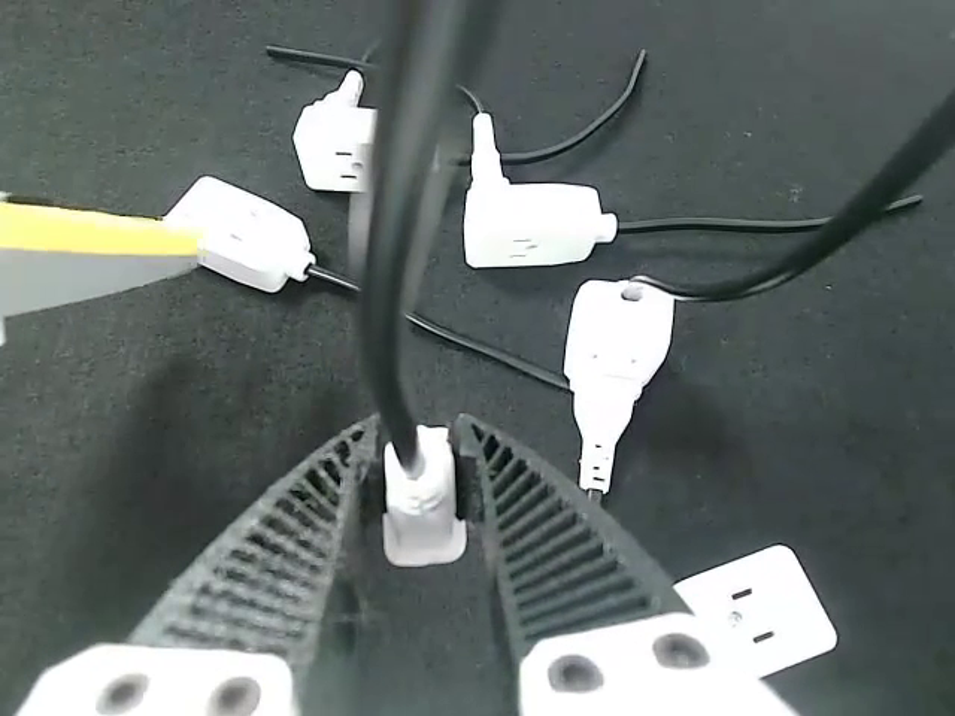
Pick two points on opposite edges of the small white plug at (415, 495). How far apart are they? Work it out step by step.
Actual size ≈ 1.3 cm
Edges: (385, 495), (455, 495)
Size in pixels = 455 - 385 = 70 px
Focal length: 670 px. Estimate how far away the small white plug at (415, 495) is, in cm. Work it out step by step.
Depth = focal length · actual size / size in pixels = 670 · 1.3 / 70 = 12.4 cm
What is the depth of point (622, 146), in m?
0.274
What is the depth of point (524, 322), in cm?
24.3
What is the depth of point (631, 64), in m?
0.292
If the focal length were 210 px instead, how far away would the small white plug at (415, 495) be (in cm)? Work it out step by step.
Depth = focal length · actual size / size in pixels = 210 · 1.3 / 70 = 3.9 cm
